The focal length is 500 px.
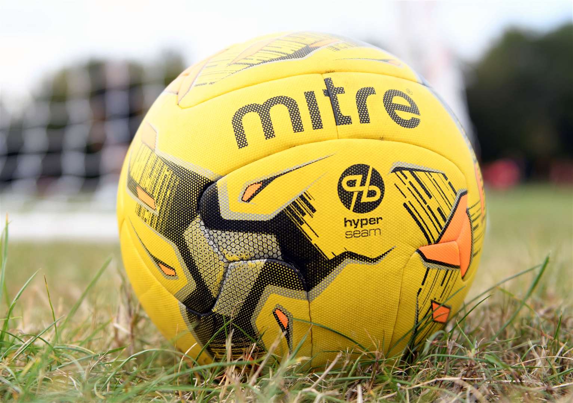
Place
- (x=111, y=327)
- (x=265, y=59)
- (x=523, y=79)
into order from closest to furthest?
(x=265, y=59), (x=111, y=327), (x=523, y=79)

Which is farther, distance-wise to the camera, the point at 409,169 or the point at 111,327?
the point at 111,327

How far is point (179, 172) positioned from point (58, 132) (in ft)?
64.3

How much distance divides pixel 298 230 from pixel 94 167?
18792mm

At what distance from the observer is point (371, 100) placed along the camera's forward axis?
1.35 metres

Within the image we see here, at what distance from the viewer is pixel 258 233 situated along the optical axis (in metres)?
1.24

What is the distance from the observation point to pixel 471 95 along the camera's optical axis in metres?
27.6

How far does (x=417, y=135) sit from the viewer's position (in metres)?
1.36

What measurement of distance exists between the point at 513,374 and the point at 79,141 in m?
17.9

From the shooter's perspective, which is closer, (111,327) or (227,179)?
(227,179)

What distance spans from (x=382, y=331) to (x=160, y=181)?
717mm

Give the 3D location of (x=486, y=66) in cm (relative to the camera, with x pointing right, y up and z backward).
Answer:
(1119, 758, -2806)

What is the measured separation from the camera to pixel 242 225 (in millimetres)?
1246

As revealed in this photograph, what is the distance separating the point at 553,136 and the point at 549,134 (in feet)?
1.35

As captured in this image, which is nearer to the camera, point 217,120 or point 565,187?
point 217,120

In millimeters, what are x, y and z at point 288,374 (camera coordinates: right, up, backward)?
(6, -436, -1262)

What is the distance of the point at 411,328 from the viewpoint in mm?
1359

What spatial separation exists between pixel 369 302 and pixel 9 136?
2018cm

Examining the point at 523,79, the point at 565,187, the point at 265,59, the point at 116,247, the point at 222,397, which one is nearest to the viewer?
the point at 222,397

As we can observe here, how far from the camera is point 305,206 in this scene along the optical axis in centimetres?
123

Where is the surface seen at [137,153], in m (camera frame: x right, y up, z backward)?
(-0.44, 0.14, -1.50)

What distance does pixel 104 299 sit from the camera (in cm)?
214

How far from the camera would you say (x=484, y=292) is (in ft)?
4.70
